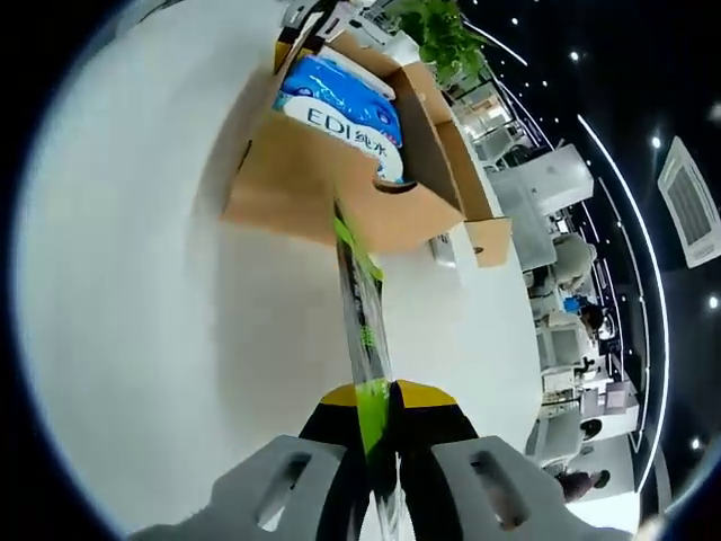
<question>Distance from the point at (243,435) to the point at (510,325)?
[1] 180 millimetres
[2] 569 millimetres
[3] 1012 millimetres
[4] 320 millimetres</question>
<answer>[2]</answer>
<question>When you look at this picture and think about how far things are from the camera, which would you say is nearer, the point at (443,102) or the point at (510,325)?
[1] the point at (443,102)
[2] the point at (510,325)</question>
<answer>[1]</answer>
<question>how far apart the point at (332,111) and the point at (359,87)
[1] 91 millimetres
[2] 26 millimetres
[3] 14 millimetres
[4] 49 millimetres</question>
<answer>[1]</answer>
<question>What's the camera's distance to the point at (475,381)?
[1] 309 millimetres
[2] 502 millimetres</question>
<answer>[1]</answer>
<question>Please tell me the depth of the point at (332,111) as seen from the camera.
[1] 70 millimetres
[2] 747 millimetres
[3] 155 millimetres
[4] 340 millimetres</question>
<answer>[3]</answer>
